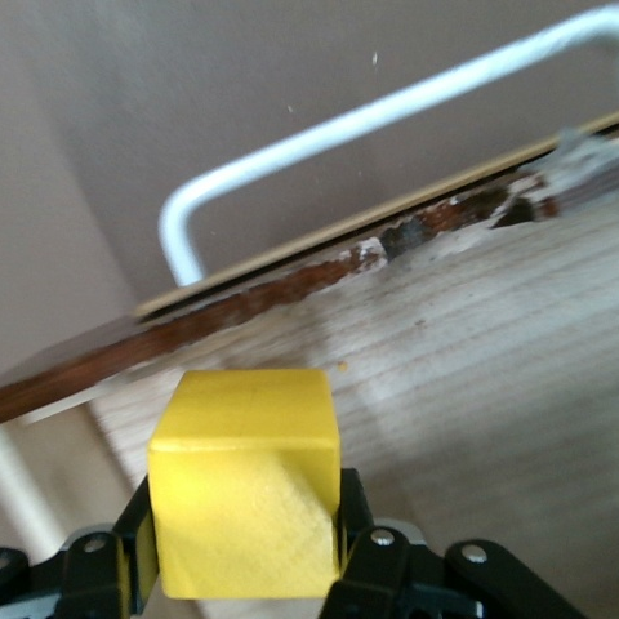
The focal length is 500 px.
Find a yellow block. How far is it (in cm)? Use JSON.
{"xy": [245, 451], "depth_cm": 12.5}
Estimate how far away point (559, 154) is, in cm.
12.9
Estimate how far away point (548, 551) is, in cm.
22.9
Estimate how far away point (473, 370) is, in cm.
20.7
